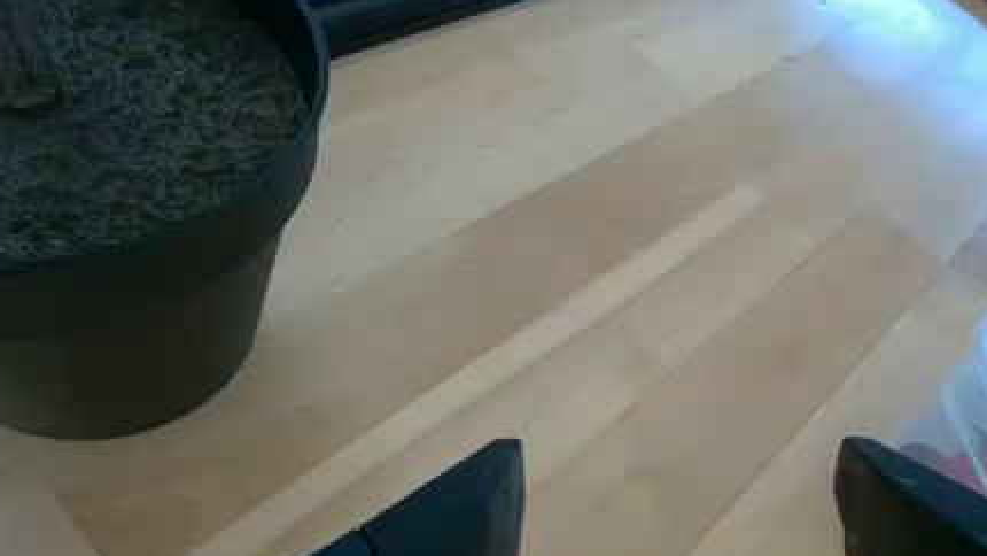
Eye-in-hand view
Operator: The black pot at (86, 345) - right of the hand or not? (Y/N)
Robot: N
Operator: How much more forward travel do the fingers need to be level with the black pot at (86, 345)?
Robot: around 46 mm
